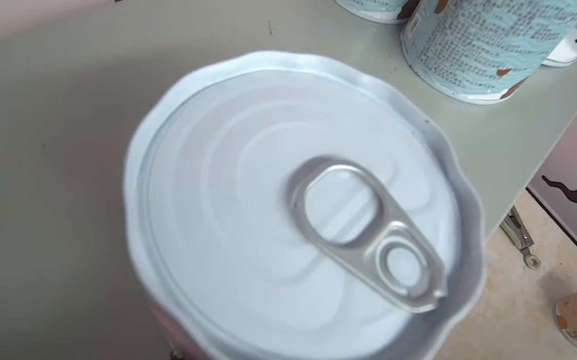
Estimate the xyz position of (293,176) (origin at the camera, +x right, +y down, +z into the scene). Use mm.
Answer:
(1, -1, 84)

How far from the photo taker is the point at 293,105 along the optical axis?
93 millimetres

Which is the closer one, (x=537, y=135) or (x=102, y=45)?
(x=102, y=45)

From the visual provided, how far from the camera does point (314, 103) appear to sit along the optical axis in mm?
96

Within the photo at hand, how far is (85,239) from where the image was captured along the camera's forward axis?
4.61 inches

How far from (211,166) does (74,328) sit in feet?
0.227

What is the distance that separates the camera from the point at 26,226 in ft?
0.379

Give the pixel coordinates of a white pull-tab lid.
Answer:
(285, 230)

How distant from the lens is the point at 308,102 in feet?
0.313

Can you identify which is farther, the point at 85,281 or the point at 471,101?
the point at 471,101

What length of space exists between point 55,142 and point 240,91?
90 millimetres

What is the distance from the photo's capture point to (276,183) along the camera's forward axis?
0.082 meters

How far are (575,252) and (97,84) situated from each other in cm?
75.2

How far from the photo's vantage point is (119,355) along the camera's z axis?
0.332ft

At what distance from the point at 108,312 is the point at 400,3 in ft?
0.709

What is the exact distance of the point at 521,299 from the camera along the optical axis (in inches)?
21.27

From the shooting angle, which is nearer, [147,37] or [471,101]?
[147,37]

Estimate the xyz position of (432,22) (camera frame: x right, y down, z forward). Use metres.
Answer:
(0.076, -0.078, 0.185)
